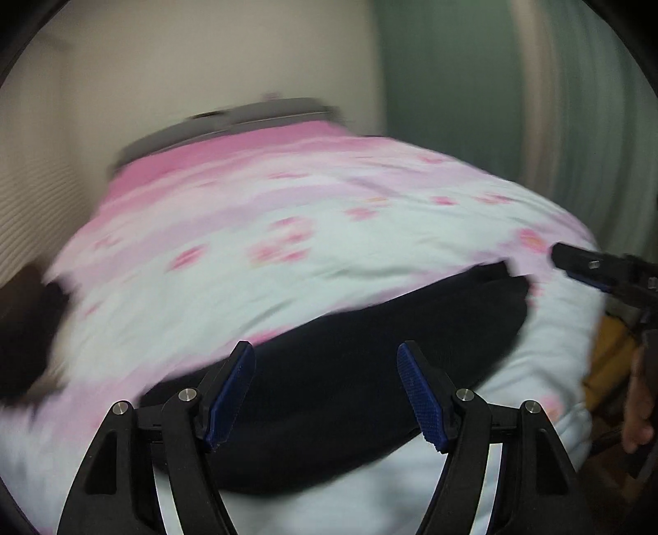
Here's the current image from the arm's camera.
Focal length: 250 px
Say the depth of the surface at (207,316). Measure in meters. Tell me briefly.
Along the camera's viewing axis, the surface at (207,316) is 0.322 meters out.
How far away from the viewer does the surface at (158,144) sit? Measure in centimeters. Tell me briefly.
From the viewpoint of this photo, the surface at (158,144) is 135.9 centimeters away.
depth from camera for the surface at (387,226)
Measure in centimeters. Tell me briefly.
The estimated depth of the surface at (387,226) from the camera is 46.4 centimeters.
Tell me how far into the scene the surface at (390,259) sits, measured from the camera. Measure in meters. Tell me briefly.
The camera sees the surface at (390,259) at a depth of 0.394 meters.
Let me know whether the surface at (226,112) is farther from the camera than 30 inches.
Yes.
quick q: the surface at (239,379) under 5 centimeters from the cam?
No.
